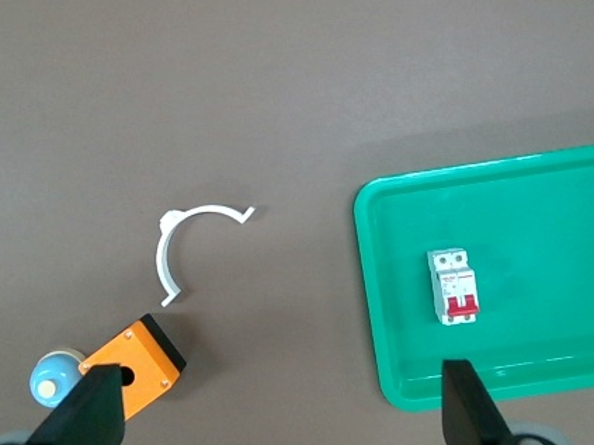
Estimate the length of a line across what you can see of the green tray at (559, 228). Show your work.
True span ≈ 26.8 cm
Opposite edges: (500, 160), (534, 395)
Span in pixels = √((534 - 500)² + (395 - 160)²) = 237 px
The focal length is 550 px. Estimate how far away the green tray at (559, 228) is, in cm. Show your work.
Distance = focal length × true span / span in pixels = 550 × 26.8 / 237 = 62.2 cm
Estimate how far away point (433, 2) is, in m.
0.622
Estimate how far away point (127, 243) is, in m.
0.641
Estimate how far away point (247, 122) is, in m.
0.633
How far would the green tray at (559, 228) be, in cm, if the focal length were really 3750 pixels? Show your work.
Distance = focal length × true span / span in pixels = 3750 × 26.8 / 237 = 424.1 cm
